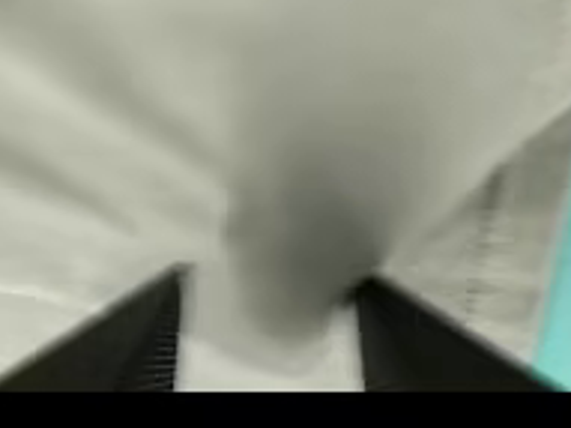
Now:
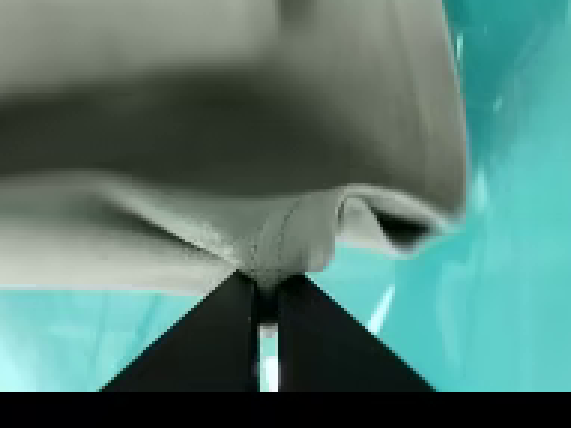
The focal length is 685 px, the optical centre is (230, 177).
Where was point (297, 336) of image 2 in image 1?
on the gripper
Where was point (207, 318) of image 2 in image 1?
on the gripper
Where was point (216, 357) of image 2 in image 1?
on the gripper
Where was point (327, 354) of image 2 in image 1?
on the gripper
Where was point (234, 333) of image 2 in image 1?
on the gripper
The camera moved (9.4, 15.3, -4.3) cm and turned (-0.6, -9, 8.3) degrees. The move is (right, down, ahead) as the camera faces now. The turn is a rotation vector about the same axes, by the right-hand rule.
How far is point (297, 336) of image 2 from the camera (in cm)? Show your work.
In image 1: it moves with the camera, so can't triangulate
Depth ≈ 12.6 cm
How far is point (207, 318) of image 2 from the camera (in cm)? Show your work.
In image 1: it moves with the camera, so can't triangulate
Depth ≈ 13.2 cm
